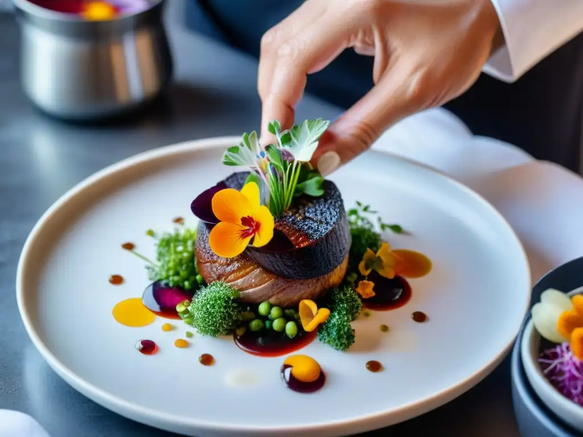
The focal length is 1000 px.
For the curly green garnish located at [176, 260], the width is 3.0 cm.
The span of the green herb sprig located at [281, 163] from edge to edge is 5.7 cm.
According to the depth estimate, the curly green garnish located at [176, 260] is 52.8 cm from the camera.
